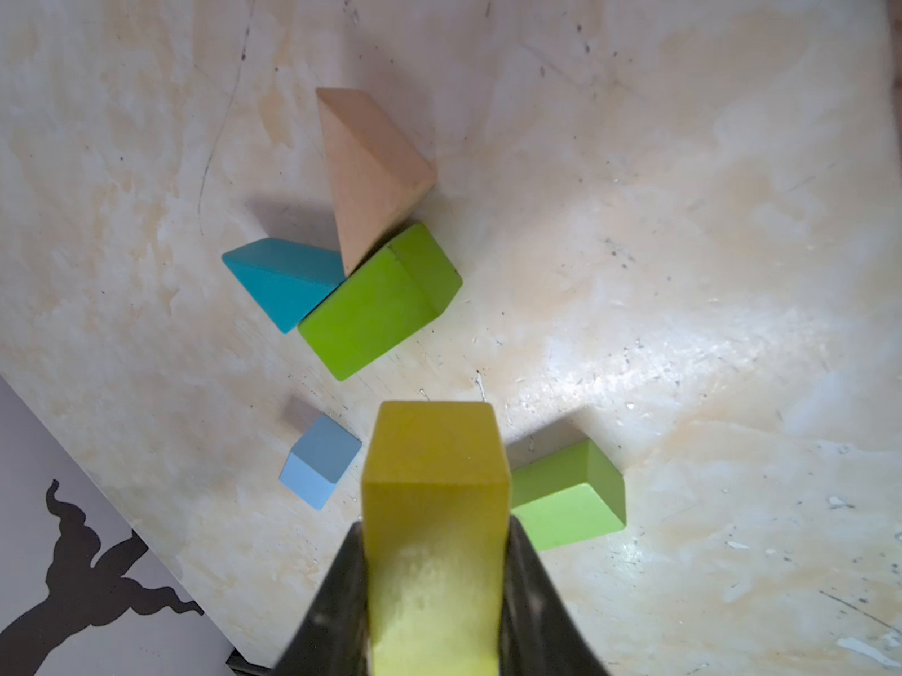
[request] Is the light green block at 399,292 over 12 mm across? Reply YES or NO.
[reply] YES
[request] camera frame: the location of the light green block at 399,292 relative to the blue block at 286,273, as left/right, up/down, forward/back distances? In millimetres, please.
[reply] 46 mm to the right, 8 mm down and 18 mm back
